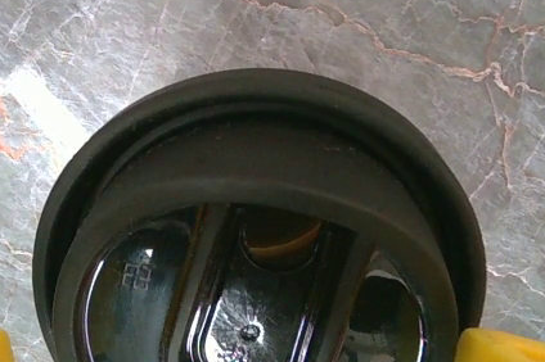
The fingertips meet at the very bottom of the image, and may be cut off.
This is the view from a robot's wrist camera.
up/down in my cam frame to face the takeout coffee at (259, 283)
up
